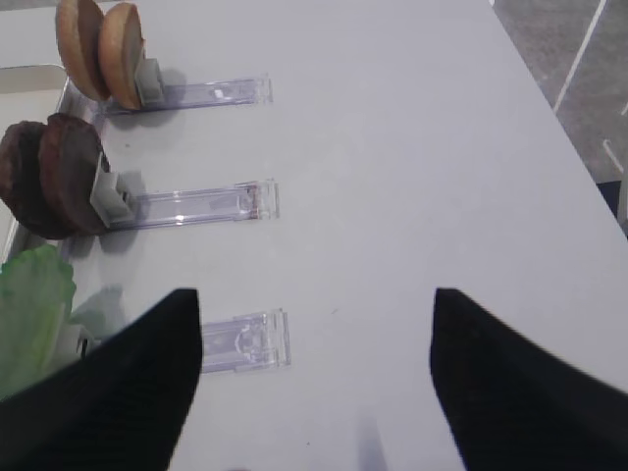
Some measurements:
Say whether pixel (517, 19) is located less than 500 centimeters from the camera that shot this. yes
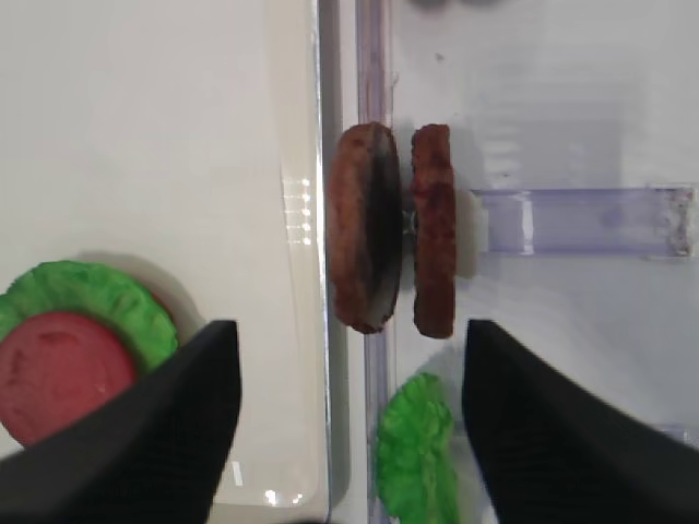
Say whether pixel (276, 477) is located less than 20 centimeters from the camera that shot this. no
